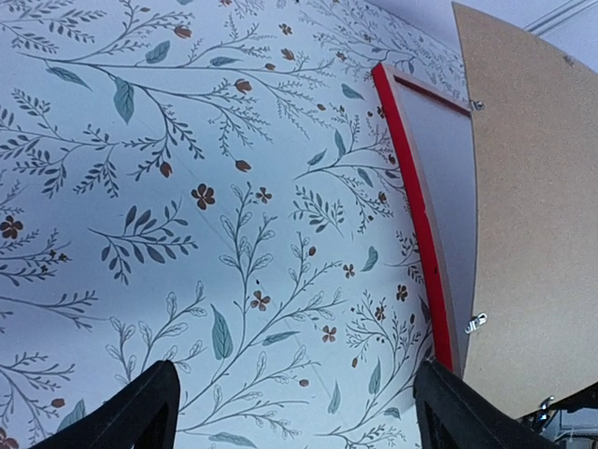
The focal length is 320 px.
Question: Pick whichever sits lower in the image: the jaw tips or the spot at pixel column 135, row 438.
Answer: In the image, the spot at pixel column 135, row 438 appears lower than the jaw tips.

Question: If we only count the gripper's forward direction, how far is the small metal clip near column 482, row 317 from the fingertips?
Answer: About 3.9 in.

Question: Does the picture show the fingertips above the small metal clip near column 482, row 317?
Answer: No.

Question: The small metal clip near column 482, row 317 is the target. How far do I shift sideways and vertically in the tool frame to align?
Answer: To center the small metal clip near column 482, row 317 on the tool axis, the gripper moves 5.8 in right and 2.9 in down.

